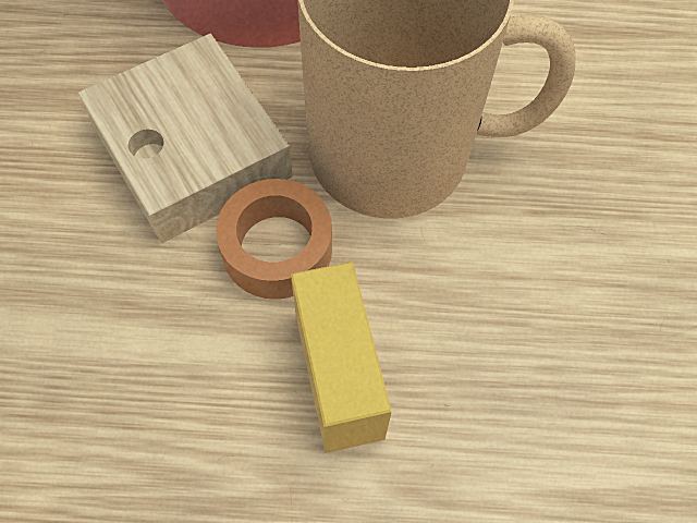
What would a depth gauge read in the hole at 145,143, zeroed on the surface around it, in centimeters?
~1 cm
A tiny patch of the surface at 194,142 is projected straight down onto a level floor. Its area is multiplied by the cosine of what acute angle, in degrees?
~0°
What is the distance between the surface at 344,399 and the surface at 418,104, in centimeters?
~11 cm
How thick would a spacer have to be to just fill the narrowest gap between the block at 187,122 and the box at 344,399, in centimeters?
~6 cm
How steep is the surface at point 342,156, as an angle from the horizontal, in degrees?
~89°
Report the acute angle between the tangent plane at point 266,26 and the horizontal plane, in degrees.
~82°
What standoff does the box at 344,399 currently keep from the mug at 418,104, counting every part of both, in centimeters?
~4 cm
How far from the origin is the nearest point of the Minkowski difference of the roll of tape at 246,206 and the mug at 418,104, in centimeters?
~1 cm
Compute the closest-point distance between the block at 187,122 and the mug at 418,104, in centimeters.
~1 cm
